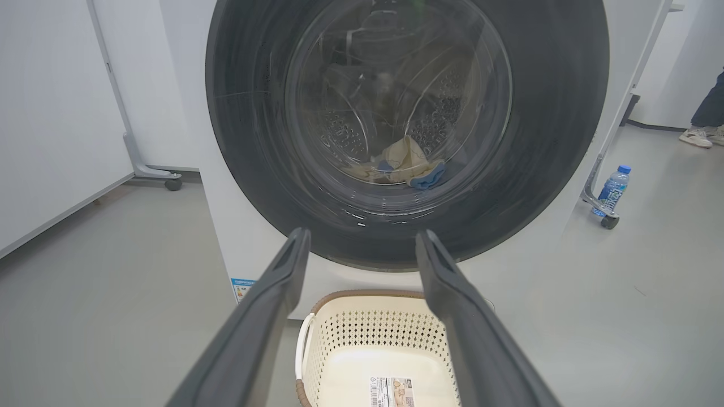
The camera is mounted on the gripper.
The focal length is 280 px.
Depth of the point at x=369, y=152 from the viewer (millimeters)? Format: JSON
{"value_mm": 457}
In three-dimensional space, how far apart are the point at x=422, y=186 and the point at x=369, y=152 (millimeters)? Format: JSON
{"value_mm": 103}
The point at x=520, y=96 and the point at x=146, y=96: which of them is farther from the lens? Format: JSON
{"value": "point at x=146, y=96"}
For this image, determine the depth of the point at x=590, y=261. [millimeters] Format: JSON
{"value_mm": 825}
How far off is the point at x=422, y=186 from whoever took this picture (millimeters)? Format: JSON
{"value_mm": 453}
Tell me the distance between the point at x=590, y=261 and the point at x=143, y=112. [millimeters] Format: JSON
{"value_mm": 1600}
